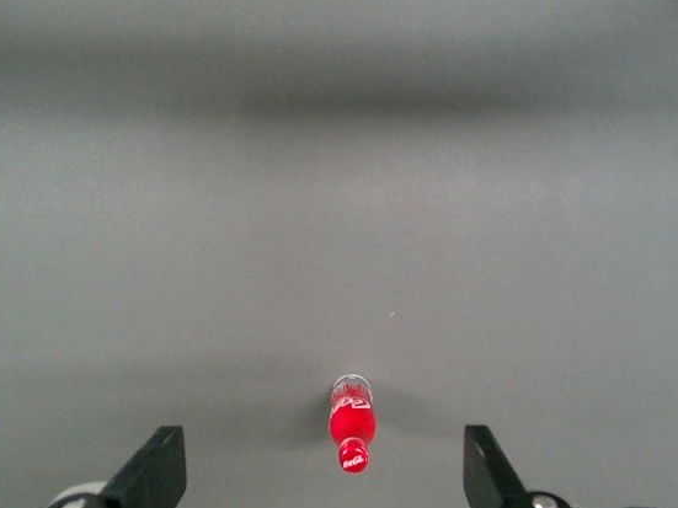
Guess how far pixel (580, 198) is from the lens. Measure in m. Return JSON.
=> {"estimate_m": 0.61}
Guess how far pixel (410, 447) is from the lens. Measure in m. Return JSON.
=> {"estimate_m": 0.63}
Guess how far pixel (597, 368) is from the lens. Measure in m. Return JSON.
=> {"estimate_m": 0.62}
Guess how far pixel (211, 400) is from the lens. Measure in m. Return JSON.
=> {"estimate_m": 0.63}
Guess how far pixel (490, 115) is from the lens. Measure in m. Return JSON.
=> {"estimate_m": 0.61}
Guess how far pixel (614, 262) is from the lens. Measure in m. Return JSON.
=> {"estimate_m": 0.61}
